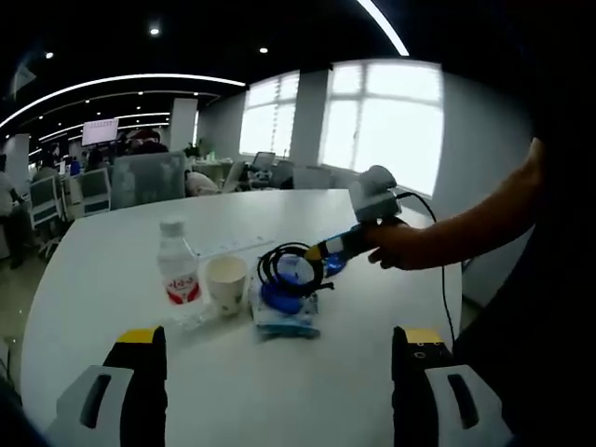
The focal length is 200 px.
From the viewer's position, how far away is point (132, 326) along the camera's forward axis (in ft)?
0.777

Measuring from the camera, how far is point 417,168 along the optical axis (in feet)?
6.293

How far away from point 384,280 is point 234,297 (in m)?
0.346

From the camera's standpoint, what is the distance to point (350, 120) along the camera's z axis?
2441 millimetres

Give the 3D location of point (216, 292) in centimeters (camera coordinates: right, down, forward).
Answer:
(-11.5, 8.9, 28.4)

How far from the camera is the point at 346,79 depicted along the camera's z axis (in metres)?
2.249

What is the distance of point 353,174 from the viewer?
258.8cm

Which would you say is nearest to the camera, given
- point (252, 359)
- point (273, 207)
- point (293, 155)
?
point (252, 359)

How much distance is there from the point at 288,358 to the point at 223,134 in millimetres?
5756

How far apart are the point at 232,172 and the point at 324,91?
2041mm

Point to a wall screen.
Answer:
(100, 131)

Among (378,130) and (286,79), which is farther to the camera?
(286,79)

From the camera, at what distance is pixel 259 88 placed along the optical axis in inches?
142.70

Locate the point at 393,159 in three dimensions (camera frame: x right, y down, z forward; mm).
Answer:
(1313, -973, 2143)

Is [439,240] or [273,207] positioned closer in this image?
[439,240]

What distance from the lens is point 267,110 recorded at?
11.706ft

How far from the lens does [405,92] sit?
1.709 meters

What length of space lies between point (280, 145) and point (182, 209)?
10.609 feet
